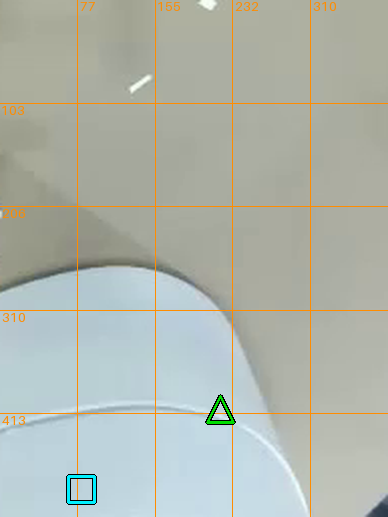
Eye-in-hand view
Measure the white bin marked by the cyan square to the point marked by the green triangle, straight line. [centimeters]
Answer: 5.7
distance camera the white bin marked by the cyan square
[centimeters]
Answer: 16.8
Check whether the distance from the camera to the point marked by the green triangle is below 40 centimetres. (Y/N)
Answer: Y
